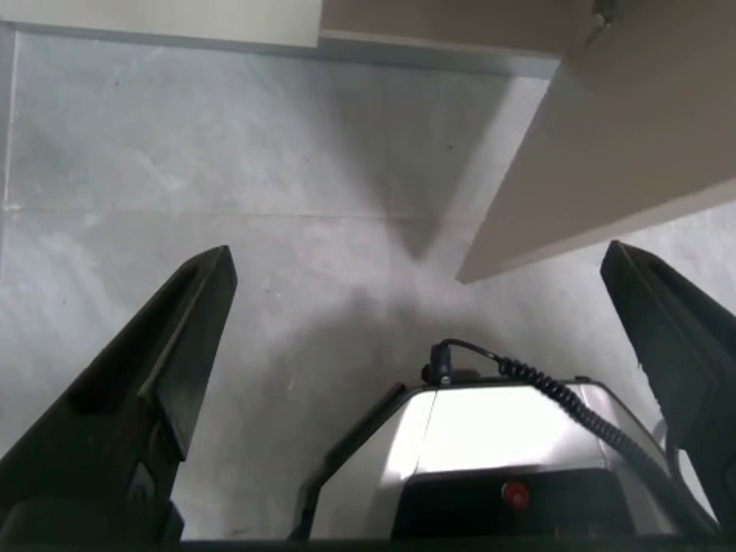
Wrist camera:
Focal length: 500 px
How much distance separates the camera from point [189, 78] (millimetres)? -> 807
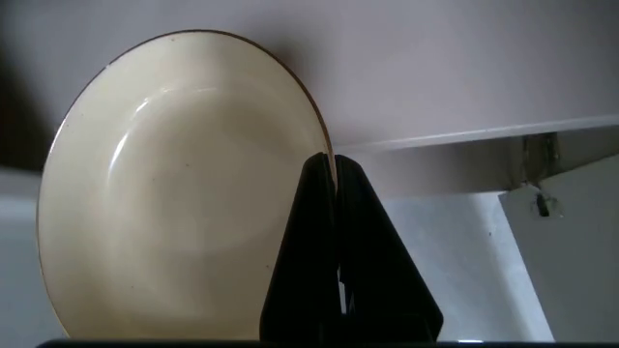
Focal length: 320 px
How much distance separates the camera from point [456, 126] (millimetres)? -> 198
